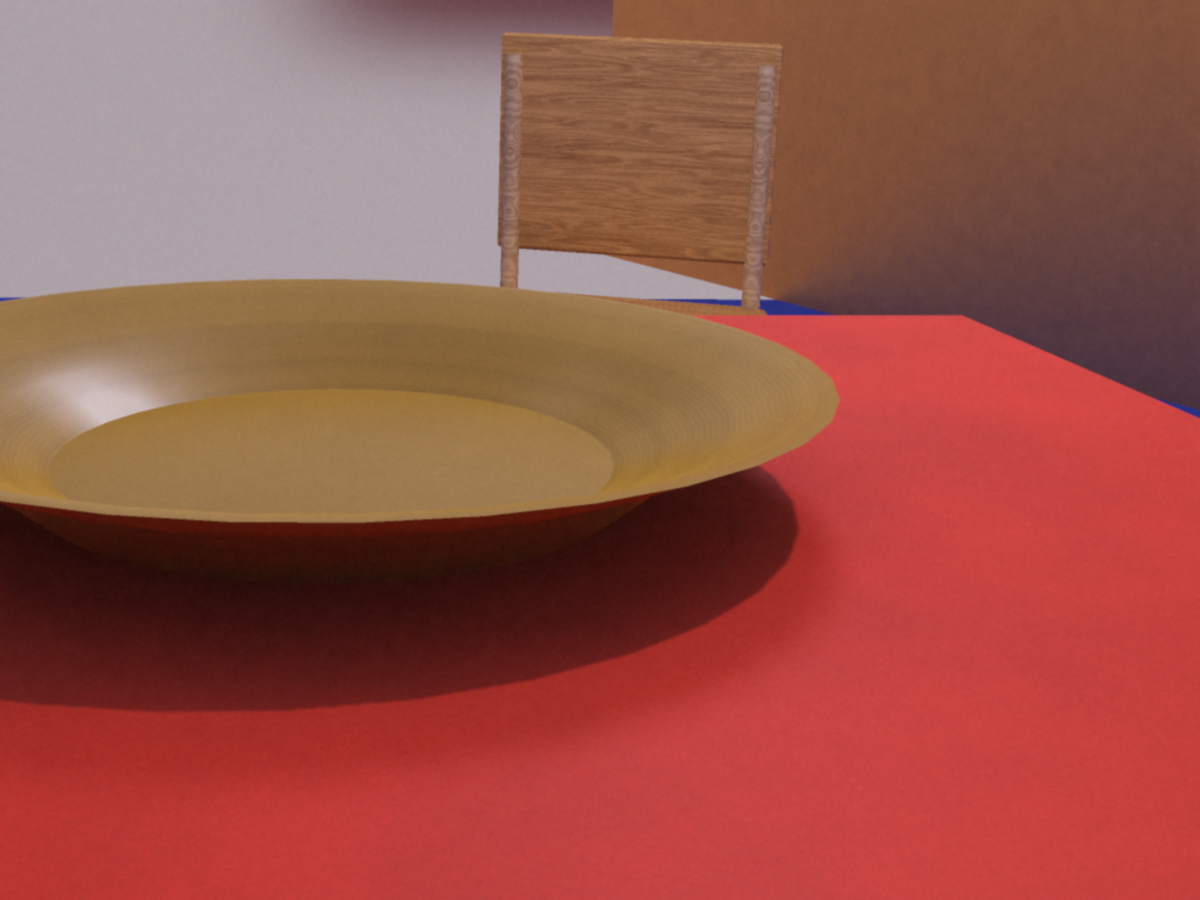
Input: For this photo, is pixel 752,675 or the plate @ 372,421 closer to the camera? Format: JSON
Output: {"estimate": "pixel 752,675"}
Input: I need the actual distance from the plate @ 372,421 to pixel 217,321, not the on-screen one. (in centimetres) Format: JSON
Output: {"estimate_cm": 5.0}
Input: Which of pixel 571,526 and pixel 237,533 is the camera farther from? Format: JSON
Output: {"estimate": "pixel 571,526"}
